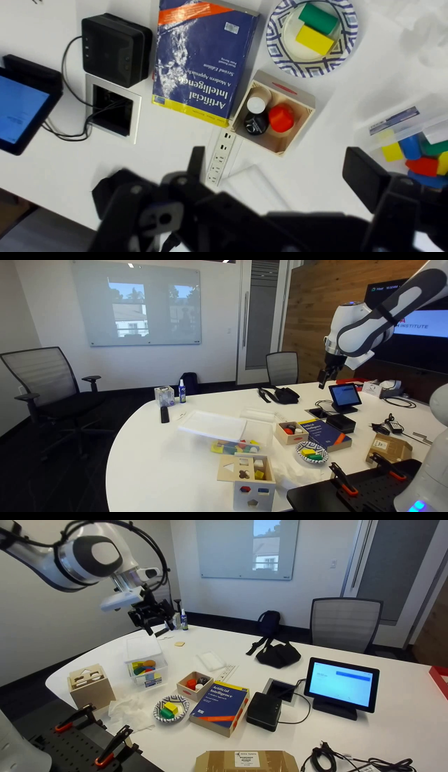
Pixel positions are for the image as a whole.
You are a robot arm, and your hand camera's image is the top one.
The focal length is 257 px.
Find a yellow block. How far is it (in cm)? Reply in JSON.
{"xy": [315, 39], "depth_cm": 45.5}
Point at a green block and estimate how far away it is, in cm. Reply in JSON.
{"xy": [319, 18], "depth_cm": 44.1}
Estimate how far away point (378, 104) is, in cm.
50.7
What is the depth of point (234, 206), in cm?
9.1
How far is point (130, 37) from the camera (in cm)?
49.9
